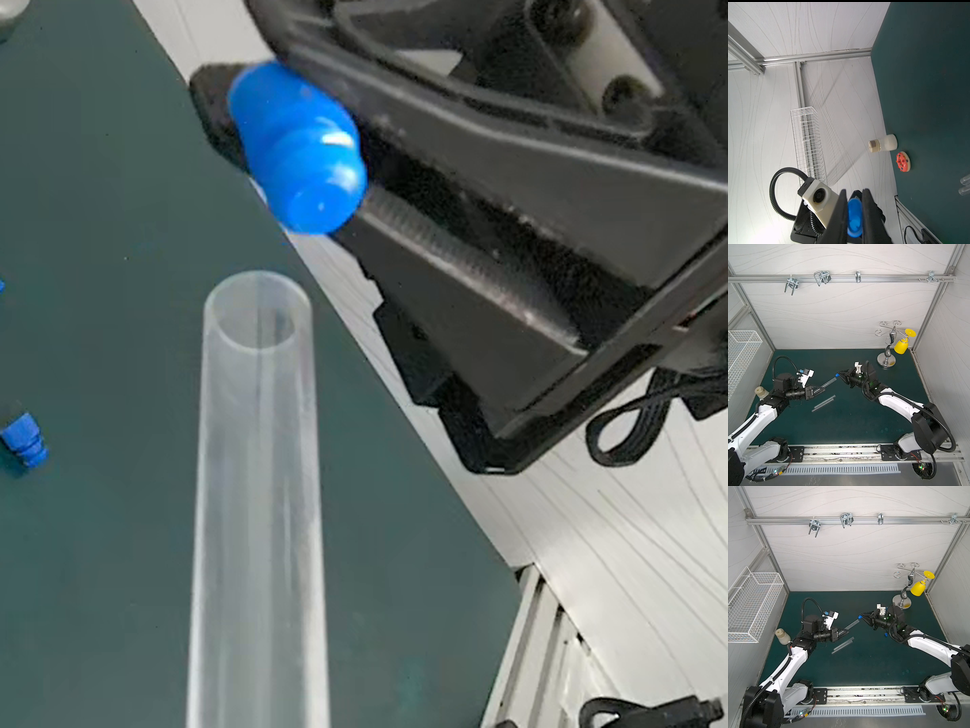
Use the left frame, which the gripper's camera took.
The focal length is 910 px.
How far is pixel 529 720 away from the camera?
2.157 feet

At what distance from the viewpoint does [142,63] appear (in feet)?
2.288

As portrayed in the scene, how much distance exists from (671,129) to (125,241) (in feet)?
1.417

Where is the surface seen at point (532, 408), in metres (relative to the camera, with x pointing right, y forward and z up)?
(0.031, 0.185, -0.009)

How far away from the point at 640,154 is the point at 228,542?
0.095m

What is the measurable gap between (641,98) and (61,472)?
0.316 metres

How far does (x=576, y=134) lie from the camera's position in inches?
6.29

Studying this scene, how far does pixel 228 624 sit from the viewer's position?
0.316ft

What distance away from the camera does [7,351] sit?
1.382ft

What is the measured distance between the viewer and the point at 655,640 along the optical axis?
0.808m

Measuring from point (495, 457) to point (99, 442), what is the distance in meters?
0.292

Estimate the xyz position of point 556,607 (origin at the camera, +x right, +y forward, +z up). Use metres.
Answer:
(0.163, 0.807, -0.202)

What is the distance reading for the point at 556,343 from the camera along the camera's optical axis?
6.97 inches

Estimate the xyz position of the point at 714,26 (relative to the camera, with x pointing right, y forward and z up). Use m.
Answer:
(0.061, 0.182, 0.055)

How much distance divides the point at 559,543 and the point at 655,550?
7.6 centimetres

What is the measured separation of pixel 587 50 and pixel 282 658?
0.129m

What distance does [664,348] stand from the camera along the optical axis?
0.640 ft

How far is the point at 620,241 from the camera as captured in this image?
16.5 centimetres
